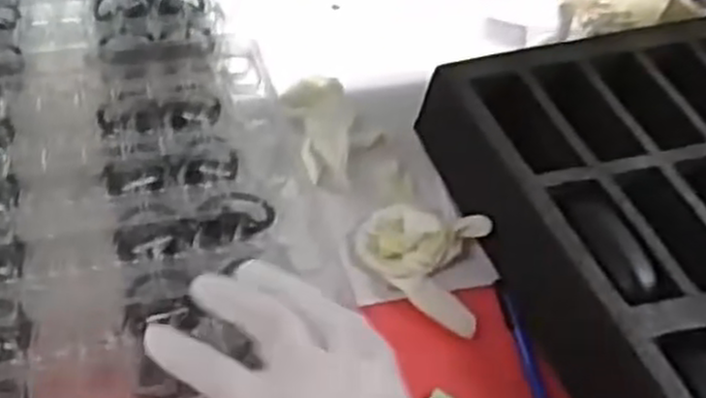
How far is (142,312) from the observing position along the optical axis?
43.4 centimetres

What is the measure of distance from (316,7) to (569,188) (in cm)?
32.1

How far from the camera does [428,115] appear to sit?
0.626 metres

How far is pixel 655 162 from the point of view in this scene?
1.919 feet

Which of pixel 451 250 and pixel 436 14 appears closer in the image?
pixel 451 250

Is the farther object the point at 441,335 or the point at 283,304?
the point at 441,335

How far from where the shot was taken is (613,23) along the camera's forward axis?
780mm

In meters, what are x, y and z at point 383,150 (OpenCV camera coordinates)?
(0.022, -0.040, 0.648)

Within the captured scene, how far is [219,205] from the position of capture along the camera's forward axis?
462mm

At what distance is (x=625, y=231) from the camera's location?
0.546 m

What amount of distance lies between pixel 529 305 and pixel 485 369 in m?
0.053

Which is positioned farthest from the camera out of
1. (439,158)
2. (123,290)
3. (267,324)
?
(439,158)

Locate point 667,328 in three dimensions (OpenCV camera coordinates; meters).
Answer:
(0.177, 0.072, 0.508)

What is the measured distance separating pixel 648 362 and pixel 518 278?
10.4cm

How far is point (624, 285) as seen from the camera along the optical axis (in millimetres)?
521

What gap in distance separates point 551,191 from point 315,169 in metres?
0.170

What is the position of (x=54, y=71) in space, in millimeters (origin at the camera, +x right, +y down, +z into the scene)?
(-210, -90, 519)

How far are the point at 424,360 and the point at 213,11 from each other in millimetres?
290

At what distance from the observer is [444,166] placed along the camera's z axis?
62.6 centimetres

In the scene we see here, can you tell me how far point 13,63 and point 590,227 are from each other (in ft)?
1.340

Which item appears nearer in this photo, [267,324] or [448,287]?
[267,324]

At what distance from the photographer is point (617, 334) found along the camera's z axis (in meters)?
0.498

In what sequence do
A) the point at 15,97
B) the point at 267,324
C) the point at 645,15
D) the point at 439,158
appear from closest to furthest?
the point at 267,324 → the point at 15,97 → the point at 439,158 → the point at 645,15
